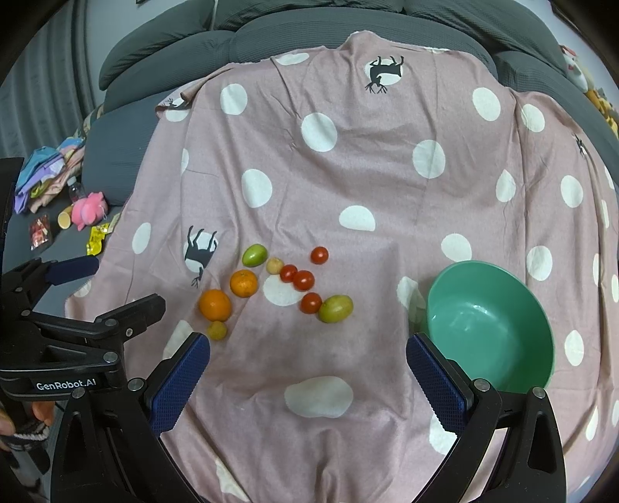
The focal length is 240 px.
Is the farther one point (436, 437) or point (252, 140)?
point (252, 140)

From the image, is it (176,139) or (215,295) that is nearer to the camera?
(215,295)

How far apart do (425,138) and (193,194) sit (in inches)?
16.64

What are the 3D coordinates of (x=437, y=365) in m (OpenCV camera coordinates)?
(0.052, 0.040, 0.079)

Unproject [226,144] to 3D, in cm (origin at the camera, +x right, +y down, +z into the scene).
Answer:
(-15.5, -22.9, 39.2)

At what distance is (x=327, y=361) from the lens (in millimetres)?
269

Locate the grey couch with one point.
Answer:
(112, 170)

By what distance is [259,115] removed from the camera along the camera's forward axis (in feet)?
1.234

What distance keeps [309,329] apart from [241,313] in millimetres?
97

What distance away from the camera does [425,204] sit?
399 millimetres

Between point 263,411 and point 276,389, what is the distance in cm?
2.9

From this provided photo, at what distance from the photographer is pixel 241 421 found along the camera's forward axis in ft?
0.640

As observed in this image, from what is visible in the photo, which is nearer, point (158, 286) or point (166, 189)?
point (158, 286)

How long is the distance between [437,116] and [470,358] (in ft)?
1.262

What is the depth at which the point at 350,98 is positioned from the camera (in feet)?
1.076

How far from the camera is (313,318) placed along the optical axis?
0.314 m

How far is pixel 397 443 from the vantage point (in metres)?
0.169

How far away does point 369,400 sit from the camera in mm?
207

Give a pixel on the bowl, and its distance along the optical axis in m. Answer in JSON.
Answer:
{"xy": [491, 321], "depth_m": 0.274}
